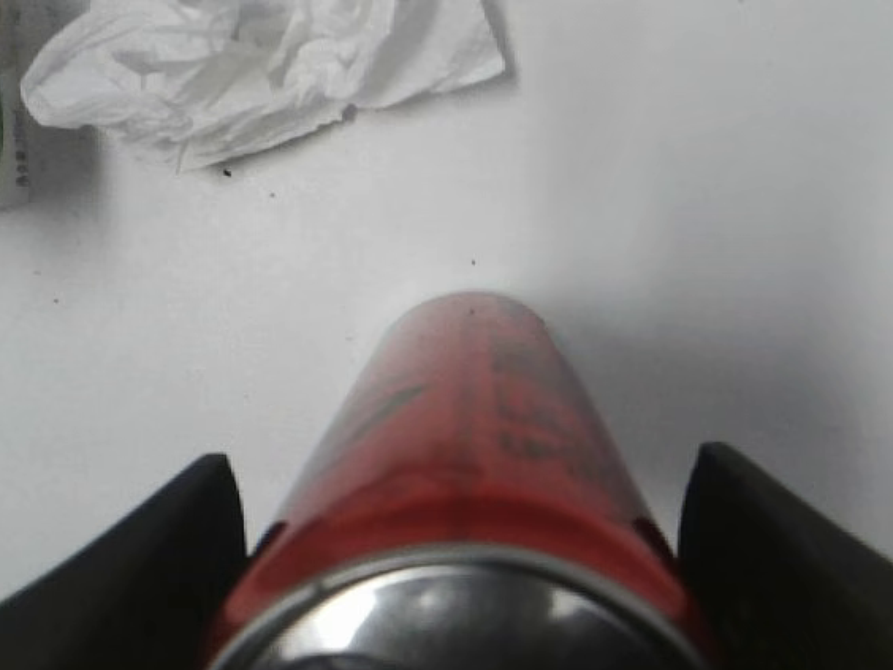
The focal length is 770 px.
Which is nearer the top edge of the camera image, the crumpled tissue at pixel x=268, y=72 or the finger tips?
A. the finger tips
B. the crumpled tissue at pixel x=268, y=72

B.

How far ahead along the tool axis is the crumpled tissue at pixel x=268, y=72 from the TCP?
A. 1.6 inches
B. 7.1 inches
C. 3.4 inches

C.

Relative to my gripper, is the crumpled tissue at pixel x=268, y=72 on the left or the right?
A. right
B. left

B.

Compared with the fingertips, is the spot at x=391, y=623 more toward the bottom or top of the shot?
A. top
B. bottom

B.

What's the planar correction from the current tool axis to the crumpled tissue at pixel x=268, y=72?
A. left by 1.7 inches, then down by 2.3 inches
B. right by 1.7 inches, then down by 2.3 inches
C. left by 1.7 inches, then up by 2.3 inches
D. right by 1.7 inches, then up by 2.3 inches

C.

